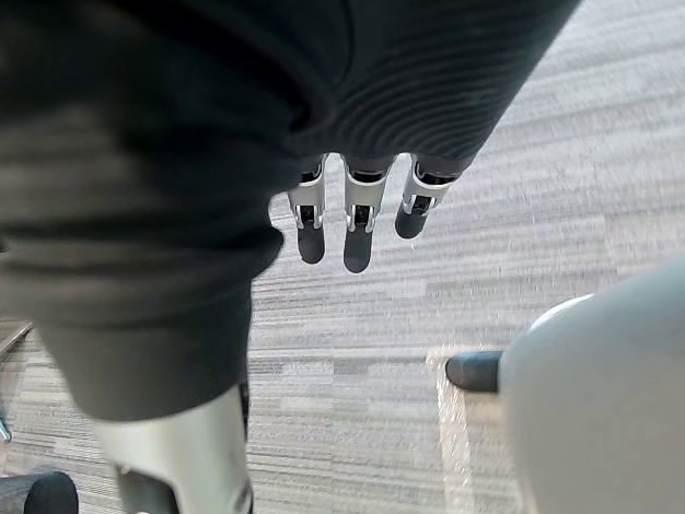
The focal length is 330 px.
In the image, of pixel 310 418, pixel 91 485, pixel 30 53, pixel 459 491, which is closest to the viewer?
pixel 30 53

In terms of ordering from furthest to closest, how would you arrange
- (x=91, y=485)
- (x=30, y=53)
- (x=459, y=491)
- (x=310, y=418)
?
1. (x=91, y=485)
2. (x=310, y=418)
3. (x=459, y=491)
4. (x=30, y=53)

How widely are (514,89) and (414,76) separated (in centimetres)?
2.7

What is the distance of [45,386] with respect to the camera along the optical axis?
0.80 m

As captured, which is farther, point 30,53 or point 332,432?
point 332,432

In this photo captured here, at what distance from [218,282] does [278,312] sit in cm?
58.6

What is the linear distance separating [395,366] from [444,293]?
0.458 ft

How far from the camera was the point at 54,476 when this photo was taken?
0.65 meters

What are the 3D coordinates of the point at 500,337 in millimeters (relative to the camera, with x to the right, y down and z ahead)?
(225, 115, 471)

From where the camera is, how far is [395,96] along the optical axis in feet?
0.21

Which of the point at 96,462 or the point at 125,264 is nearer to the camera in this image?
the point at 125,264

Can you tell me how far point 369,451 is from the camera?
0.49 metres

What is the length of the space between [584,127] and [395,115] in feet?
2.01

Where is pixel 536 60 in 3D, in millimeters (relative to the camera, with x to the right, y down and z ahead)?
(36, -36, 63)

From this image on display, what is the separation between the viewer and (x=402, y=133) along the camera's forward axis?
0.251 feet

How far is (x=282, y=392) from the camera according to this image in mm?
564

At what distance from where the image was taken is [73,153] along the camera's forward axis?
3.6 cm

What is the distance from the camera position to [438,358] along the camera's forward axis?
0.50 m

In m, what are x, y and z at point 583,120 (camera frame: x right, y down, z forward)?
(0.378, -0.214, 0.535)

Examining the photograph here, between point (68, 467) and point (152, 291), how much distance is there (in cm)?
97.8

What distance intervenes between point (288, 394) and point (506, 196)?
48.9cm

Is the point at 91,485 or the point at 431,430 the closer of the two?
the point at 431,430

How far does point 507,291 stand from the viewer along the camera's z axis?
488 mm
